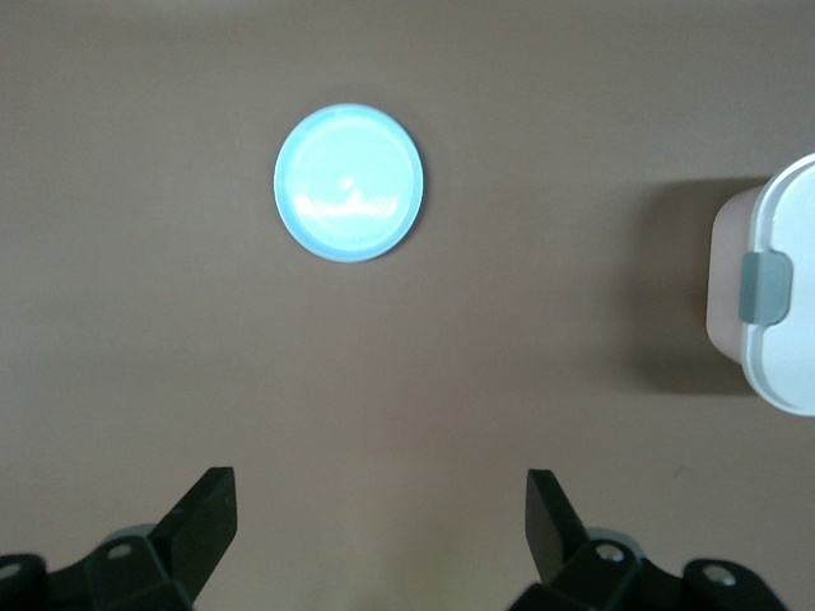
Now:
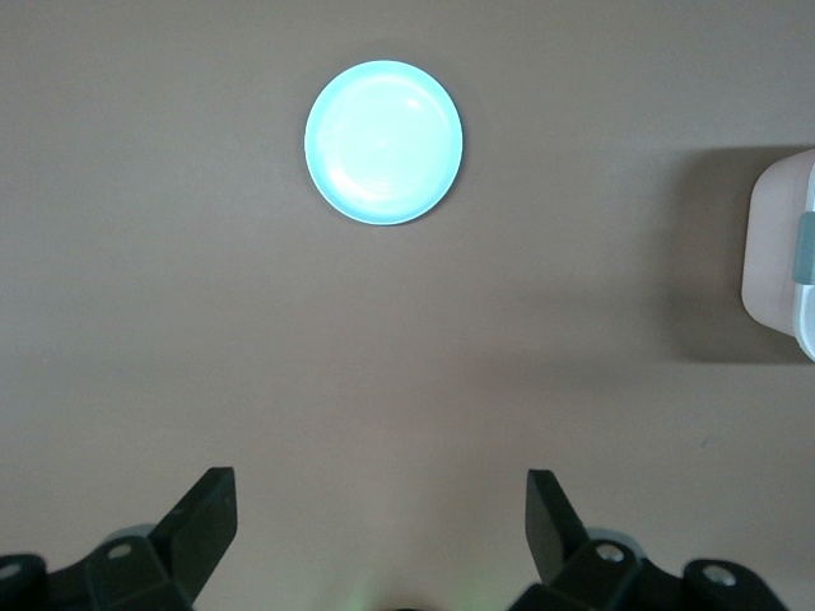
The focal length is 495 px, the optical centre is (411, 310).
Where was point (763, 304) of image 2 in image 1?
[725, 337]
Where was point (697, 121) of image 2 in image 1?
[656, 154]
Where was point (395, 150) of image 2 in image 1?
[360, 189]
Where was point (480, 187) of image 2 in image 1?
[443, 223]
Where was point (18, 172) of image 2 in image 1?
[16, 216]
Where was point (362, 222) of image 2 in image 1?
[330, 258]
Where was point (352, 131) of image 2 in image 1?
[319, 172]
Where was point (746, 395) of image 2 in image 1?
[717, 425]
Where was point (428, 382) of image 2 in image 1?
[398, 412]
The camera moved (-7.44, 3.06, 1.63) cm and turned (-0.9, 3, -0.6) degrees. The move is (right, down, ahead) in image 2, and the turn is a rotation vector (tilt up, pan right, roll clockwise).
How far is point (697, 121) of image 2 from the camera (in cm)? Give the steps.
Same point in image 1: (656, 154)
Lens distortion: small
Without the rotation = (656, 154) rotated by (0.9, -3, 0.6) degrees = (627, 152)
Disparity in x = 627 - 697 = -70 px
Pixels from centre = 627 - 411 = 216 px
Depth = (focal length · move right - pixels from centre · move ahead) / disparity = (495 · (-7.44) - 216 · 1.63) / (-70) = (-3682.8 - 352.08) / (-70) = -4034.88 / (-70) = 57.6 cm
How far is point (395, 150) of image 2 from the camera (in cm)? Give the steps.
Same point in image 1: (360, 189)
Lens distortion: small
Without the rotation = (360, 189) rotated by (0.9, -3, 0.6) degrees = (335, 179)
Disparity in x = 335 - 395 = -60 px
Pixels from centre = 335 - 411 = -76 px
Depth = (focal length · move right - pixels from centre · move ahead) / disparity = (495 · (-7.44) - (-76) · 1.63) / (-60) = (-3682.8 - (-123.88)) / (-60) = -3558.92 / (-60) = 59.3 cm
